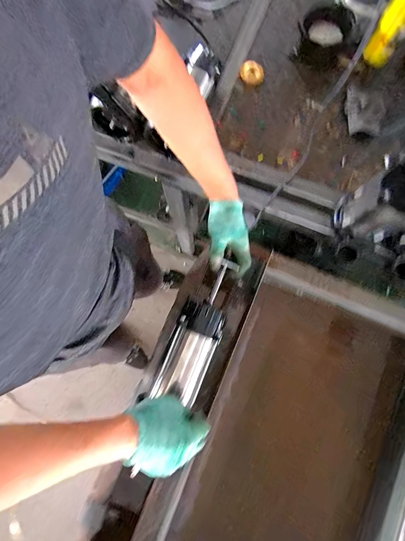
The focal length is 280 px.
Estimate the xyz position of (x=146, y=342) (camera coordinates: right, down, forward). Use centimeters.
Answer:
(-25.2, 32.3, 126.1)

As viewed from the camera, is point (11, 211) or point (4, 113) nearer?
point (4, 113)

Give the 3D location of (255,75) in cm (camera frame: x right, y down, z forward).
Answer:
(13.1, -48.3, 69.1)

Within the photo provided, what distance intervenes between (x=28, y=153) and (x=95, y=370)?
4.332ft

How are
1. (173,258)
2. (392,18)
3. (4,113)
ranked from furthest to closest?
(173,258) > (392,18) > (4,113)

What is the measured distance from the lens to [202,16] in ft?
2.287

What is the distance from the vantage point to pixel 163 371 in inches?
20.46

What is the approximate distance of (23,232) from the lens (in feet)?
0.850

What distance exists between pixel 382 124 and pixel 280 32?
0.354 meters

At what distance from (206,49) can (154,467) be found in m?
0.802

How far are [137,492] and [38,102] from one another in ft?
2.566

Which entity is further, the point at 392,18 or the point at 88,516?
the point at 392,18

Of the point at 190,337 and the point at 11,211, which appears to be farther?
the point at 190,337

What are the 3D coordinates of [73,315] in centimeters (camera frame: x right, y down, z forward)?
(-17.2, 5.9, 37.3)

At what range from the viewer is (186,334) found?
511 millimetres

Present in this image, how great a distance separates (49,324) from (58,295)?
36mm

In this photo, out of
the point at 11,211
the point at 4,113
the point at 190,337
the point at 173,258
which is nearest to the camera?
the point at 4,113

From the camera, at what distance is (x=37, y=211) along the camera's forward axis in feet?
0.863

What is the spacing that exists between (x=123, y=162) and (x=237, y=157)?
0.909 ft

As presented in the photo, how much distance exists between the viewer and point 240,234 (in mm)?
517

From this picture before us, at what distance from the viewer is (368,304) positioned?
613 millimetres

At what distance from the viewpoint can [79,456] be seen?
33.0 cm

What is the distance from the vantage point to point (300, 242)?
0.642 m
